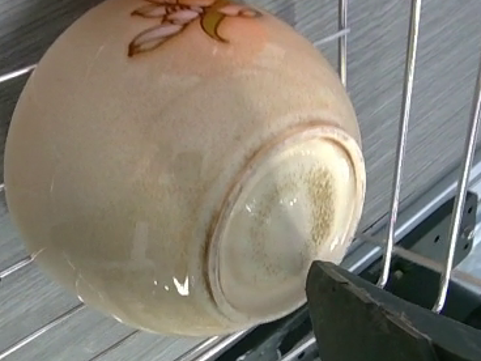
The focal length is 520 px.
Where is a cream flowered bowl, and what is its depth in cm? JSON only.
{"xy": [186, 166], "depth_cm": 11.7}
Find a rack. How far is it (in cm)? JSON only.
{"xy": [381, 242], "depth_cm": 33.3}
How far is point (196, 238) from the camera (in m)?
0.118
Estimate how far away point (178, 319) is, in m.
0.131
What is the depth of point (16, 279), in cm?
20.4
